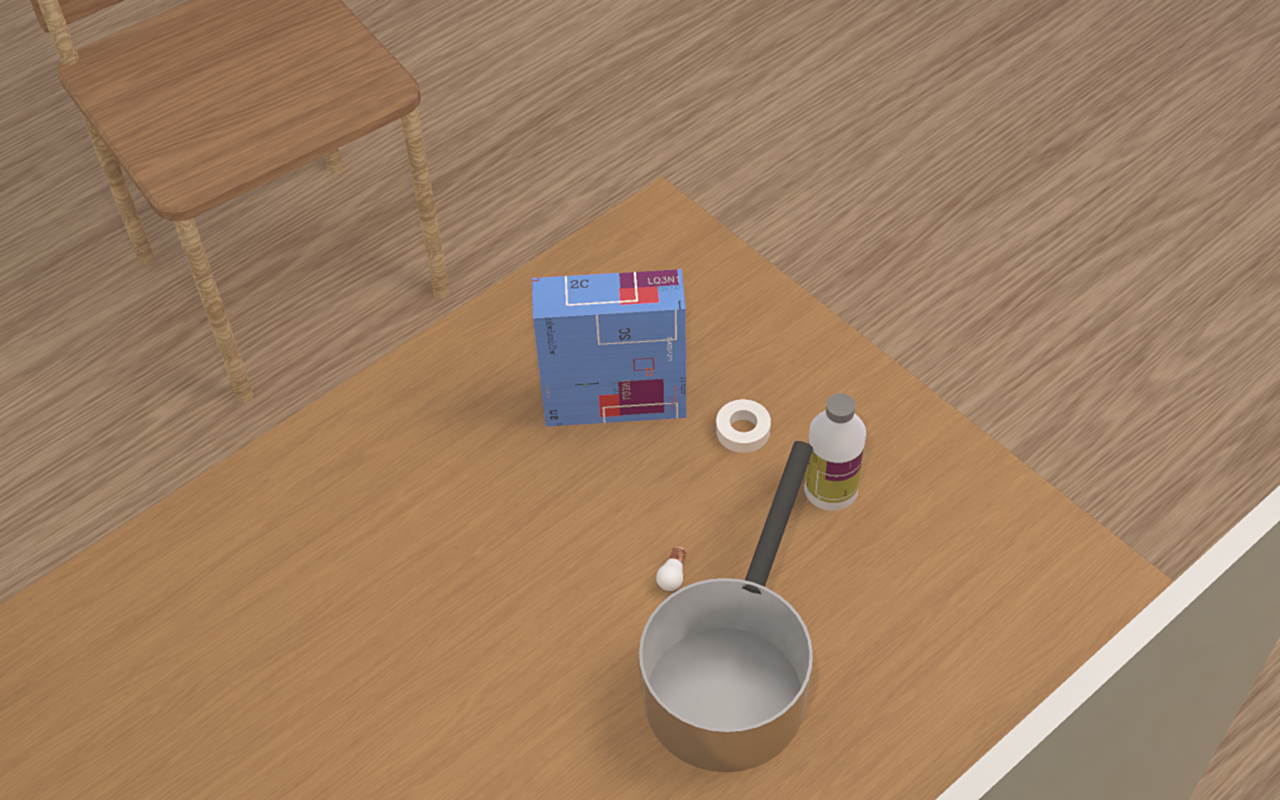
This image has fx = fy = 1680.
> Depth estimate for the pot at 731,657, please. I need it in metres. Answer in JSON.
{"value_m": 1.75}
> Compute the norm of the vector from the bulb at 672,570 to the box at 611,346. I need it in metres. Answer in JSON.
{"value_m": 0.25}
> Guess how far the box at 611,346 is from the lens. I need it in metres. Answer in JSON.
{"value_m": 1.83}
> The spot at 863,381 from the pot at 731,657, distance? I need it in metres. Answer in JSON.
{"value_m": 0.40}
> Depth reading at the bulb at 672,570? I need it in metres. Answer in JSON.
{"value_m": 1.79}
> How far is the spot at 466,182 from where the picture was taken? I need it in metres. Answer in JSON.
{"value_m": 3.07}
